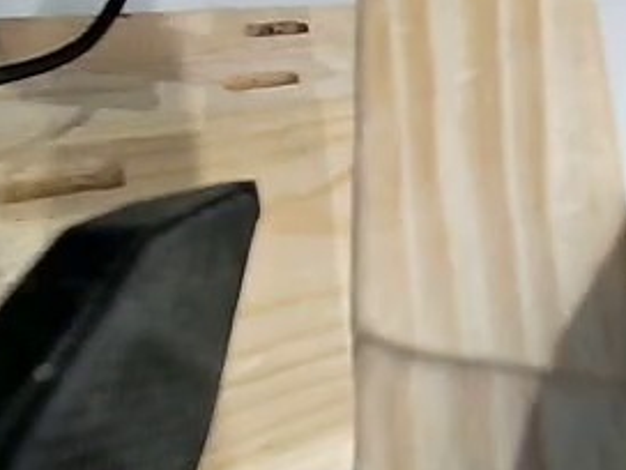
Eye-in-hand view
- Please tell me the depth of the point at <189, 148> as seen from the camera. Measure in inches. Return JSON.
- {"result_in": 9.9}
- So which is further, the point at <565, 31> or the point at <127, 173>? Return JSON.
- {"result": "point at <127, 173>"}
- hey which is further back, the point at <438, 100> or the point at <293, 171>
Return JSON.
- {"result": "point at <293, 171>"}
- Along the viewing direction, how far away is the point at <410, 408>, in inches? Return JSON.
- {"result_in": 3.3}
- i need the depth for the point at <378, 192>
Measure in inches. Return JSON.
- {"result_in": 3.8}
